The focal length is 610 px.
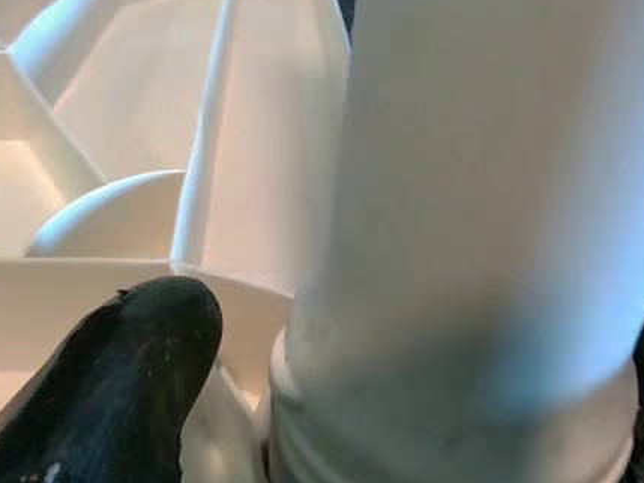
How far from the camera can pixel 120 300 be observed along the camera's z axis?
0.082 metres

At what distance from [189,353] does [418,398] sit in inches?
1.24

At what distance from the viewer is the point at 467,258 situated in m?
0.054

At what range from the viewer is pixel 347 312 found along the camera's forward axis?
0.209 ft

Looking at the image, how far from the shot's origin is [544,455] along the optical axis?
64 mm

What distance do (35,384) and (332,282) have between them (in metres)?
0.035

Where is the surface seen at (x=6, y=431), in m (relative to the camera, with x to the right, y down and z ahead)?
(-0.032, 0.019, 0.062)

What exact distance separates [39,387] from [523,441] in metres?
0.052

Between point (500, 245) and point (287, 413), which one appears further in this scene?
point (287, 413)

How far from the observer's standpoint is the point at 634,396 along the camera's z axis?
0.070 m

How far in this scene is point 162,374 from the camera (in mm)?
72

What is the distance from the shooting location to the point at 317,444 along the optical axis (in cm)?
7.1

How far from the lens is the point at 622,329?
0.198 feet

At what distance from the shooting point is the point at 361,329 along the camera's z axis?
0.062 meters

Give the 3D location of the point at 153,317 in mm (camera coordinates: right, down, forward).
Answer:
(-21, 10, 77)

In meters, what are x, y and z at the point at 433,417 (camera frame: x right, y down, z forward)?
(0.011, 0.018, 0.062)

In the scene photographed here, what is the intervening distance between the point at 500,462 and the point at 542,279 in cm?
2.2

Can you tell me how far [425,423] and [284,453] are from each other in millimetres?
24

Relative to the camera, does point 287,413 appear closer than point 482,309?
No
